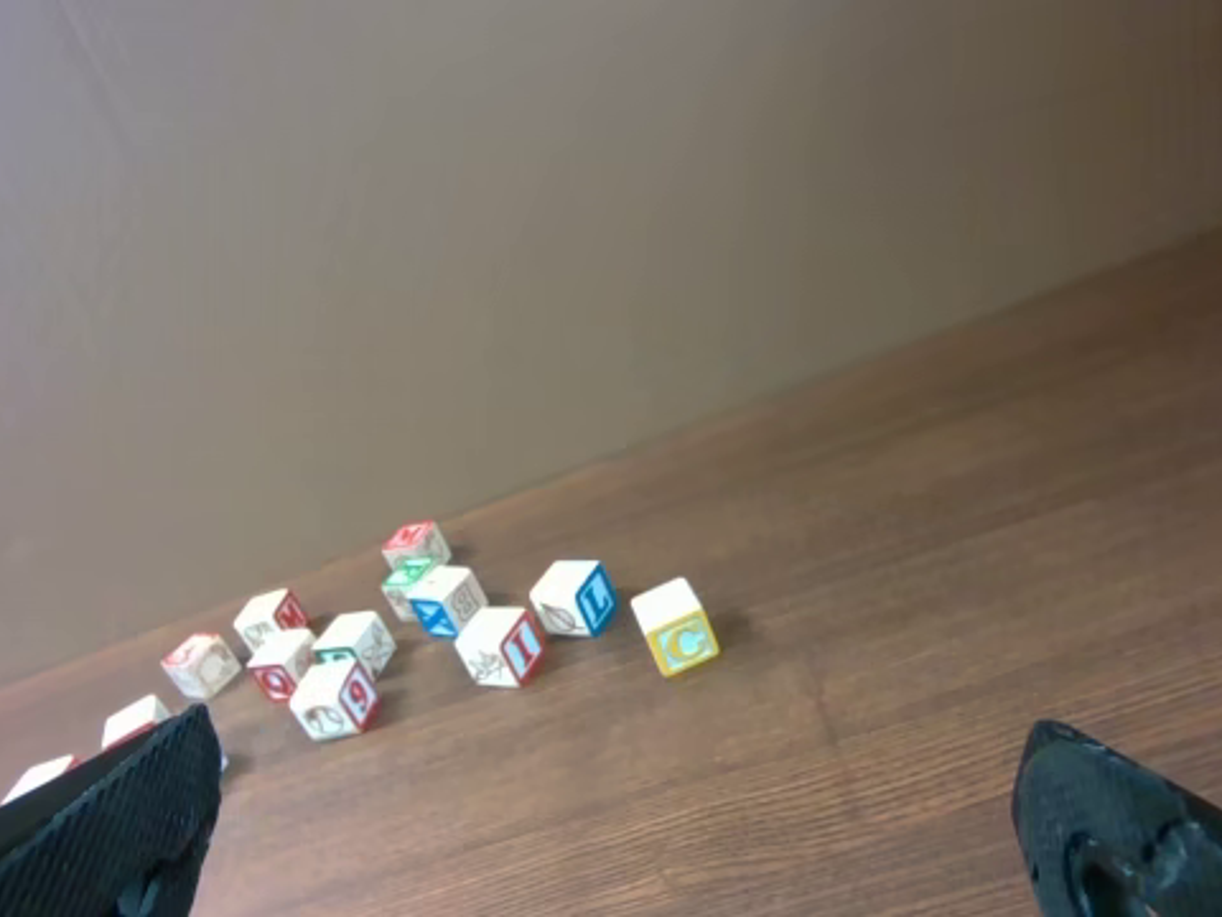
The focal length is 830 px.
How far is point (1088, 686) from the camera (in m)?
0.302
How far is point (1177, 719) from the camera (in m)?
0.278
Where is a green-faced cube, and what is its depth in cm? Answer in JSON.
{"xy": [413, 569], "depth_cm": 52.3}
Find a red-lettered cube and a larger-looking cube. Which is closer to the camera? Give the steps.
Red-lettered cube: at (283, 658), depth ≈ 48.6 cm
Larger-looking cube: at (571, 597), depth ≈ 43.4 cm
Depths: 43.4 < 48.6
Closer: larger-looking cube
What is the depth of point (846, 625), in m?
0.378
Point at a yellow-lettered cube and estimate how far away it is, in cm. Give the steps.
Pixel: (668, 612)
Opposite edges: (657, 587), (693, 665)
Size in the image = √((693 − 657)² + (665 − 587)²) = 86 px
True size ≈ 4.0 cm
Depth = focal length × true size ÷ size in the image = 830 × 4.0 ÷ 86 = 38.6 cm
